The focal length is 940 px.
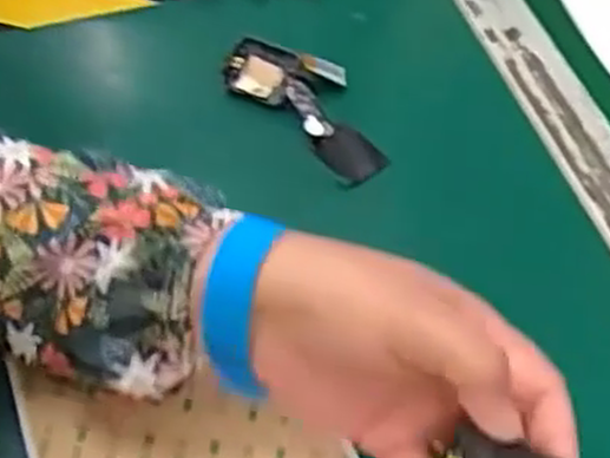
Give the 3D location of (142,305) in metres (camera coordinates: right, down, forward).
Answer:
(-0.059, 0.027, 0.346)

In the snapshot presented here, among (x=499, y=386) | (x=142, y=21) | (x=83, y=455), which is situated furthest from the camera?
(x=142, y=21)

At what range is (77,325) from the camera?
34.5cm

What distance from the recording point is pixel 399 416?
1.110ft

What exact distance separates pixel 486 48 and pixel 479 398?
1.010 feet

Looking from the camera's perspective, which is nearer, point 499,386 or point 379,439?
point 499,386

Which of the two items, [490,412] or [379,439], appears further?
[379,439]

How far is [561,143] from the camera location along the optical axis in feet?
1.680

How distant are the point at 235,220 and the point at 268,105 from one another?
18.7cm

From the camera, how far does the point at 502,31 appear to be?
565mm

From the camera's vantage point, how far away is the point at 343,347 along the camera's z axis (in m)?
0.316

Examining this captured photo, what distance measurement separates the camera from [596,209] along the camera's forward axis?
48.0cm

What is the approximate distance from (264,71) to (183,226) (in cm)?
20.2

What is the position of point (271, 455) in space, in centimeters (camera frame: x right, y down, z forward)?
(-1.4, 9.4, 40.0)

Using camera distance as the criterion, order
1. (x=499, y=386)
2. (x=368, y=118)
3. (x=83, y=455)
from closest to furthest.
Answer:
(x=499, y=386) → (x=83, y=455) → (x=368, y=118)

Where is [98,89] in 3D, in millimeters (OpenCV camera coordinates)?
(-123, -84, 568)

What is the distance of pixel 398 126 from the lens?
1.693 ft

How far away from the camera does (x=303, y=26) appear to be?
56.9cm

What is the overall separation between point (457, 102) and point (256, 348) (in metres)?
0.241

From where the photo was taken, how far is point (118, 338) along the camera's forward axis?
0.349 meters

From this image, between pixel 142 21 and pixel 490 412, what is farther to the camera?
pixel 142 21

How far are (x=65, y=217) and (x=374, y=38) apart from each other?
0.871ft

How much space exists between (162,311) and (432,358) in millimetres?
103
